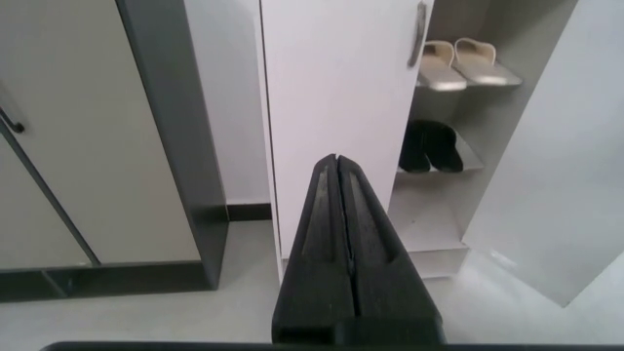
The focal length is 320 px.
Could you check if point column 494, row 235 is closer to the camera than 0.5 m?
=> No.
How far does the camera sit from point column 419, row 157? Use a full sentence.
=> Relative to the camera, point column 419, row 157 sits at a depth of 0.769 m.
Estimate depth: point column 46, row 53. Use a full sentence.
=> Point column 46, row 53 lies at roughly 0.493 m from the camera.
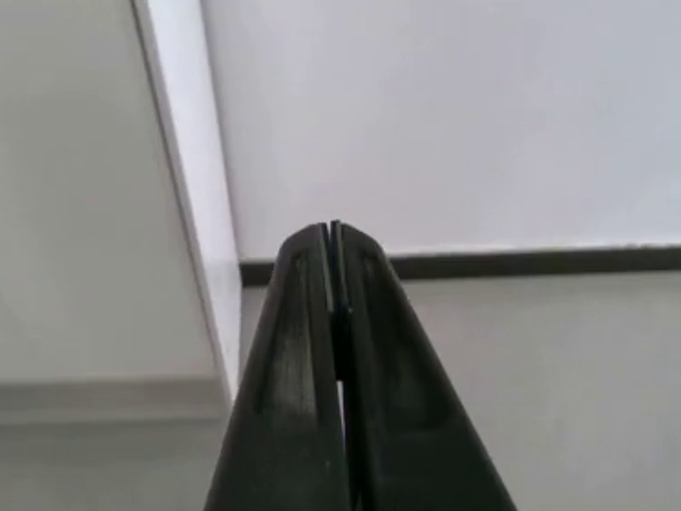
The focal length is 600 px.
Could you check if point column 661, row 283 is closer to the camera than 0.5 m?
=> No.
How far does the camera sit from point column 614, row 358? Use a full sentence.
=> Relative to the camera, point column 614, row 358 sits at a depth of 1.204 m.
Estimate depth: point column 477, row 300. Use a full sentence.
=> Point column 477, row 300 lies at roughly 1.246 m from the camera.
